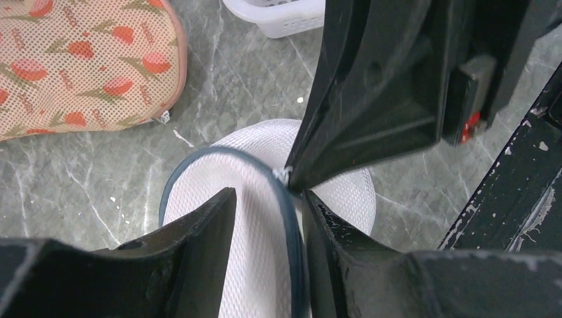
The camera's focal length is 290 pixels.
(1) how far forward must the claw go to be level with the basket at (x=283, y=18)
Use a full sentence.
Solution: The axial distance from the jaws to the basket at (x=283, y=18) is 15.7 cm.
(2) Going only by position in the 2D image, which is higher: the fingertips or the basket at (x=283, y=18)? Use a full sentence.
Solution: In the 2D image, the basket at (x=283, y=18) appears higher than the fingertips.
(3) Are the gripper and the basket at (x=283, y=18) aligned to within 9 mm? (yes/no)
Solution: No
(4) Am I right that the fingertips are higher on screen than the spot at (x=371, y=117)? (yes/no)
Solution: No.
